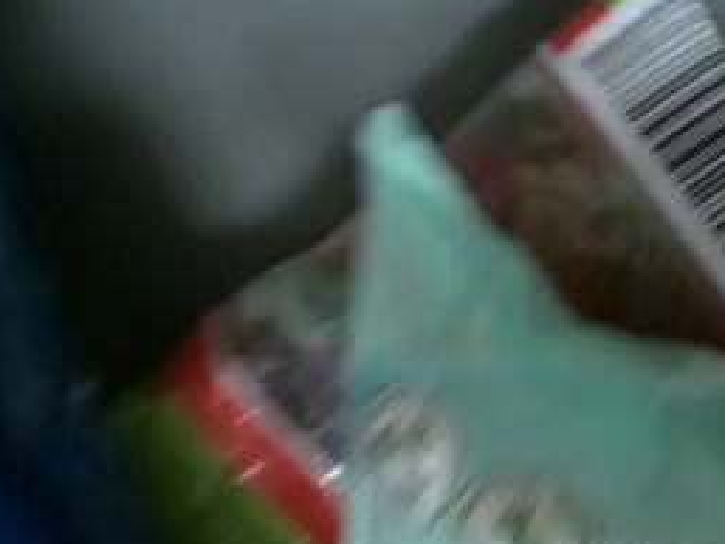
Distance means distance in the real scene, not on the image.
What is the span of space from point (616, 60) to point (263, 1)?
0.051 m

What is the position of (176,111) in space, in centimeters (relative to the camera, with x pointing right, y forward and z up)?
(-2.7, 14.5, 2.4)

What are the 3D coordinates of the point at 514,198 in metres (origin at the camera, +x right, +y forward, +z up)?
(0.021, 0.126, 0.010)

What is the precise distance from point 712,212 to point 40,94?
100 millimetres

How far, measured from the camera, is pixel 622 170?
0.397ft

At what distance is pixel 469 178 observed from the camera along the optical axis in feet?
0.419

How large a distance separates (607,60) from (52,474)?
0.302 ft

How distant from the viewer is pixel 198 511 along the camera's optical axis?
0.138 m

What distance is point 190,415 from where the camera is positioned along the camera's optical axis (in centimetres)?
13.6

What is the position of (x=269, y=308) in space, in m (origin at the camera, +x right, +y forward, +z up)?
(-0.012, 0.132, -0.005)

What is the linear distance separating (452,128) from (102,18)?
0.053 m

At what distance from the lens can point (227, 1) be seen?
138 mm

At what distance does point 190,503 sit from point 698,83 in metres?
0.094

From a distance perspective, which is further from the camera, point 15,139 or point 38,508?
point 15,139

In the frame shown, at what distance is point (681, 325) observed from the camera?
121mm

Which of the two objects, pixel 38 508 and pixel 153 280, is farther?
pixel 153 280

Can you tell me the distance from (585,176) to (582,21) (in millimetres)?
21

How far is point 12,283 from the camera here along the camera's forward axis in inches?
5.31

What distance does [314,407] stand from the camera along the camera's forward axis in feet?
0.424

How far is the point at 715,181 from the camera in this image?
121mm
